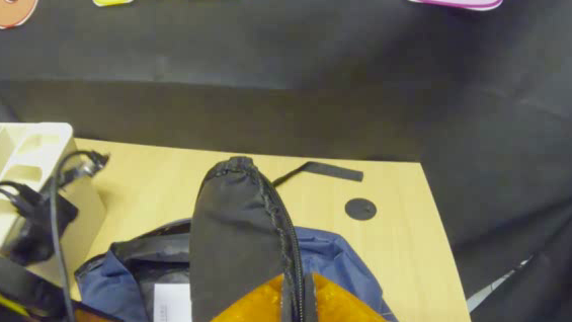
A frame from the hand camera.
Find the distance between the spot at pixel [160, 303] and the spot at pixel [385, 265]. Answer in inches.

12.8

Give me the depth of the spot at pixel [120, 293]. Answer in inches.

14.9

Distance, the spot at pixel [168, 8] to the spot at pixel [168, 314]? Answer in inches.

21.8

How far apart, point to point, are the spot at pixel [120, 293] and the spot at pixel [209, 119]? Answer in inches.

16.2

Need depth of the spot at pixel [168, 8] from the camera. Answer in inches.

20.2

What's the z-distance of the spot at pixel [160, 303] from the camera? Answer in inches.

15.1

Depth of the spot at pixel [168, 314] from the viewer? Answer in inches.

14.5

